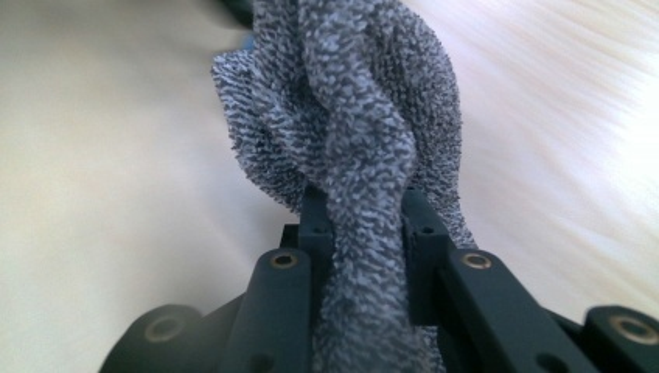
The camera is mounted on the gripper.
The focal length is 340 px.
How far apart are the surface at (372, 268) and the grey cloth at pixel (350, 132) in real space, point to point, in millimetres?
32
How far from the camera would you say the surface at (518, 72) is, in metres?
0.192
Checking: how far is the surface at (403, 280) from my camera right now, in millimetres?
74
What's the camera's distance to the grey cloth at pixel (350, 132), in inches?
3.2
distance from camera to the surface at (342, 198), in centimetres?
8.1
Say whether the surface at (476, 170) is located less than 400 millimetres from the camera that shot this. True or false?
true
